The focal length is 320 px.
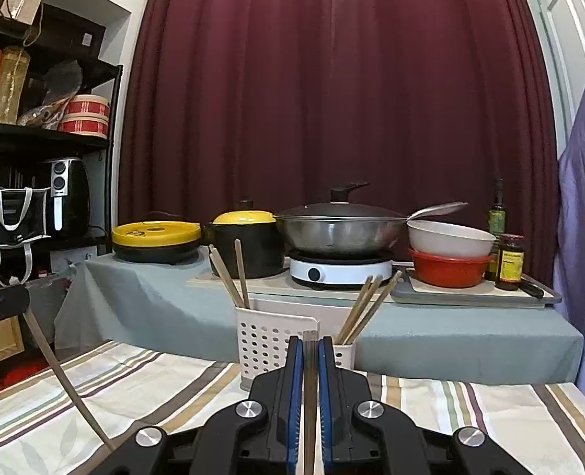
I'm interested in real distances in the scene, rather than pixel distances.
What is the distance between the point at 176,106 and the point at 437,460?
147.1 cm

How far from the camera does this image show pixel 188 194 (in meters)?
1.32

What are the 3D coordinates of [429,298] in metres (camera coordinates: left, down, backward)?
(-0.289, 0.125, -0.629)

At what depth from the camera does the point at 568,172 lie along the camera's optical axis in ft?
2.22

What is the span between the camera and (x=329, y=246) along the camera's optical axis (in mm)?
682

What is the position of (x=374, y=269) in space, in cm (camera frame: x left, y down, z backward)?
(-17.8, 6.9, -68.8)

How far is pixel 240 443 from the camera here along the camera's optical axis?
65 mm

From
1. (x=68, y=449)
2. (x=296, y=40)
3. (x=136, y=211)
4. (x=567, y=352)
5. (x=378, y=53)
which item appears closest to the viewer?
(x=68, y=449)

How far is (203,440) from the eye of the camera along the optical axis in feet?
0.21

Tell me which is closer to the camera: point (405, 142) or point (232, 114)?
point (405, 142)

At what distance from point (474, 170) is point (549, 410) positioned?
844mm

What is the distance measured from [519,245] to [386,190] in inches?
20.76

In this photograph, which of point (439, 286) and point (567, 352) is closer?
point (567, 352)

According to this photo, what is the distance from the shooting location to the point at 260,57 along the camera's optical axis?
3.789 ft

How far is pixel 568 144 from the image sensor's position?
69.4 cm

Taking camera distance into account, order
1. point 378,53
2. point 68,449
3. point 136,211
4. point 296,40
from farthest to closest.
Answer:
point 136,211 > point 296,40 > point 378,53 > point 68,449

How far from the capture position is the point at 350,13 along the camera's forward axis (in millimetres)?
993

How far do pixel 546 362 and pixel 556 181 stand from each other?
591 millimetres

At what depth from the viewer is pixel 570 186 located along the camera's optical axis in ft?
2.20

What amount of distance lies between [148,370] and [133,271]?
0.34m

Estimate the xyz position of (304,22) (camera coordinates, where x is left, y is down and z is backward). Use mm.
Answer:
(-32, -870, -1090)

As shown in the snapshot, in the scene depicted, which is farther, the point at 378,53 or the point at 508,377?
the point at 378,53

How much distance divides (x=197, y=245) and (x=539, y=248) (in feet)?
3.51
